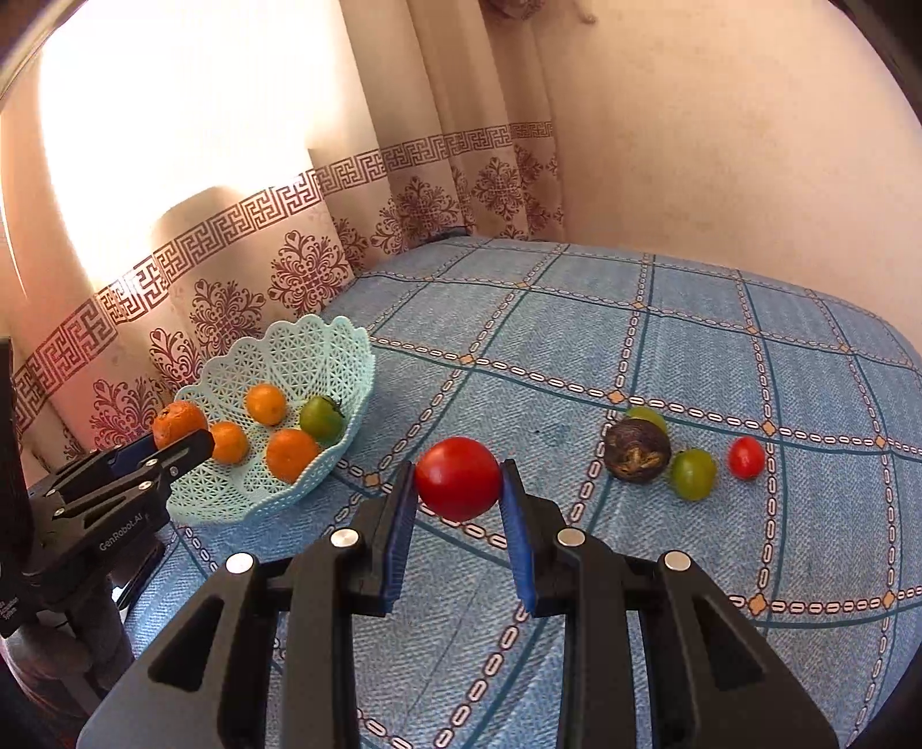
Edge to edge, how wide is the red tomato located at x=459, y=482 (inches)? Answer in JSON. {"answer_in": 1.1}
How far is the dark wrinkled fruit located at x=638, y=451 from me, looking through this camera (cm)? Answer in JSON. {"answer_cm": 17.3}
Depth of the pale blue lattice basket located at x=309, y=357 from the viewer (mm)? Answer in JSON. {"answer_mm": 313}
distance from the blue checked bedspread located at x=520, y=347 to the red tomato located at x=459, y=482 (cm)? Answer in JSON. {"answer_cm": 20.7}
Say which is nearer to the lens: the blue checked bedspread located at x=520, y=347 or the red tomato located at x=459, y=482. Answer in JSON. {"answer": "red tomato"}
